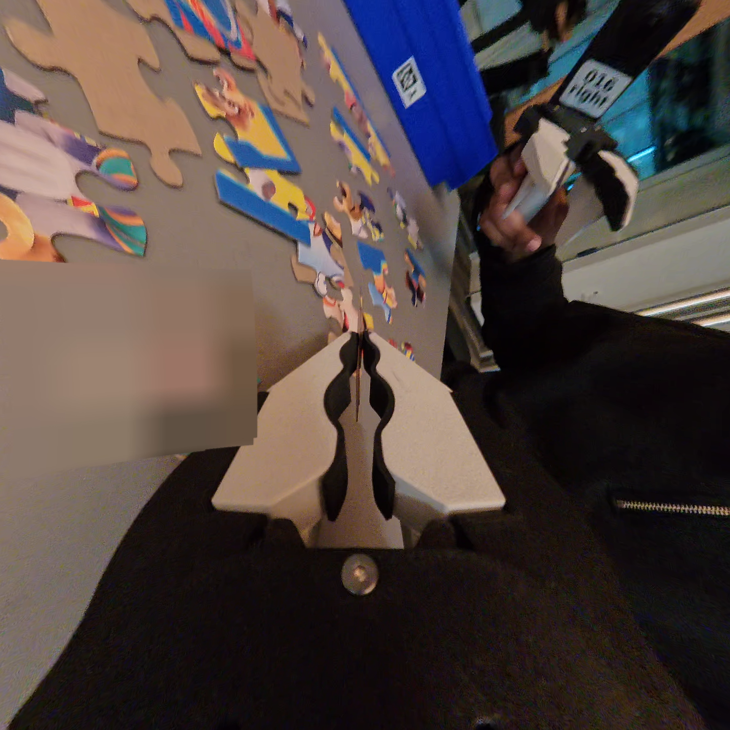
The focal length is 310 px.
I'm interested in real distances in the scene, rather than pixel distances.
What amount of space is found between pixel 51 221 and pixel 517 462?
0.516 feet

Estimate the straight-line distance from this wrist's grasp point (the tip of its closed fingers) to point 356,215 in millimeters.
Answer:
167

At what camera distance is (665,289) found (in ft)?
8.304

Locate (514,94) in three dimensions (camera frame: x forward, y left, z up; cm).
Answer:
(410.1, -200.3, 361.7)

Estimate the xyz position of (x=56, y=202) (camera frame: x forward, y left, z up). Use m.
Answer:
(0.102, 0.102, 0.054)

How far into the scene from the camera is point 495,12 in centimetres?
439.7

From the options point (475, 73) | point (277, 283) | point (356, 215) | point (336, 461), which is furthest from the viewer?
point (475, 73)

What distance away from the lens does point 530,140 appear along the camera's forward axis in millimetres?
215

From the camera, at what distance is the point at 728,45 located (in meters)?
2.588

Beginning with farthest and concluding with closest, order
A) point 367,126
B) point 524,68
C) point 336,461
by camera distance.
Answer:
point 524,68, point 367,126, point 336,461

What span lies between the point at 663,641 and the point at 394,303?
324 mm

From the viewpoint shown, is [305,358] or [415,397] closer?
[415,397]

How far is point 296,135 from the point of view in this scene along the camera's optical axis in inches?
8.81

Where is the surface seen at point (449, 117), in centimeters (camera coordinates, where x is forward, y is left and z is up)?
(41.8, -11.5, 33.8)

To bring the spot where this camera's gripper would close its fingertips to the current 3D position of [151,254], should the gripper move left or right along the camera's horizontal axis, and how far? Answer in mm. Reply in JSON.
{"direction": "left", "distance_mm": 85}

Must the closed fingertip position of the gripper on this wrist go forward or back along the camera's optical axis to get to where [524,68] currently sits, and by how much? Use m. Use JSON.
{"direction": "forward", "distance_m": 1.398}

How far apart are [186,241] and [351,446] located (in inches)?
5.53

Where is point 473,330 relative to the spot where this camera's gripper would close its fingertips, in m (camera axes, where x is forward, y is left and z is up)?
(3.218, -1.195, 0.360)

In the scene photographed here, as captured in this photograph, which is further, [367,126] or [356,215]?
[367,126]

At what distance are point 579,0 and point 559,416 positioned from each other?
1.629 metres

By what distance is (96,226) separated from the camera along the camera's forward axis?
109 mm

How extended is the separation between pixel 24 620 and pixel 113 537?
2.2cm

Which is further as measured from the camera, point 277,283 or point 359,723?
point 277,283

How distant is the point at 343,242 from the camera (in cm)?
24.2

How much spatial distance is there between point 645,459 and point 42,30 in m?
0.453

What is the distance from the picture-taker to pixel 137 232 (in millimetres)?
120

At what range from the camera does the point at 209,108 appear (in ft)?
0.531
